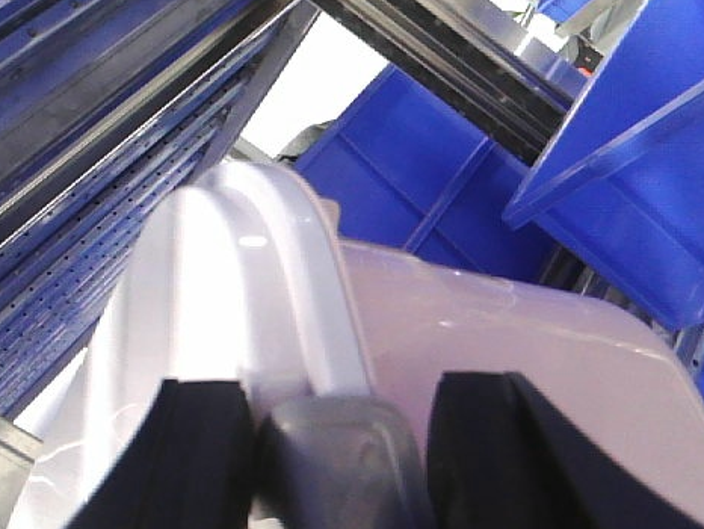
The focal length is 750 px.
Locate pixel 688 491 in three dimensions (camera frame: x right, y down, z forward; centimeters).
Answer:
(7.3, 4.9, 17.0)

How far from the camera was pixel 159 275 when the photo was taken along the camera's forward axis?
0.502ft

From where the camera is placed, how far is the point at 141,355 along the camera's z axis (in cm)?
15.5

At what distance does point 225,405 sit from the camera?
99 mm

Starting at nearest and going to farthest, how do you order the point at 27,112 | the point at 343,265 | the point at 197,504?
the point at 197,504
the point at 343,265
the point at 27,112

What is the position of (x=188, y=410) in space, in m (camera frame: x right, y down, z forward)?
(-0.021, 0.019, 0.098)

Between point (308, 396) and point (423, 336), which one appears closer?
point (308, 396)

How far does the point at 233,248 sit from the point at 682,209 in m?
0.452

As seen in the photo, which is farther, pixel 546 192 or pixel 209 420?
pixel 546 192

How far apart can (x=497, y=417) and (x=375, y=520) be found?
0.020 metres

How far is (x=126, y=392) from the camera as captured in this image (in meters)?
0.157

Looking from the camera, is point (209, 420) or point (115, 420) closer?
point (209, 420)

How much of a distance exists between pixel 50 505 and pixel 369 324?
101 mm

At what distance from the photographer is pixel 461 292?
0.171 m

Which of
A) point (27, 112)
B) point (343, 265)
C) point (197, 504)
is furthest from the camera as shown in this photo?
point (27, 112)

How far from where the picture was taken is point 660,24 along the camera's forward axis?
78.6 cm

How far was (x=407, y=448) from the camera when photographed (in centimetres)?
10.1

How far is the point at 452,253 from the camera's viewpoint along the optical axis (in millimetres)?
884

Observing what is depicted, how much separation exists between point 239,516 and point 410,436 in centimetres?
2.6

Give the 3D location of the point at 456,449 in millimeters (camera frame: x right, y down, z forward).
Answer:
(13, 22, 93)

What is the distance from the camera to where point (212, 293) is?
12.9cm

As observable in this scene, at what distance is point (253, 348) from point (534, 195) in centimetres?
50.4

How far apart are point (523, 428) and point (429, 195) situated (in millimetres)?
772
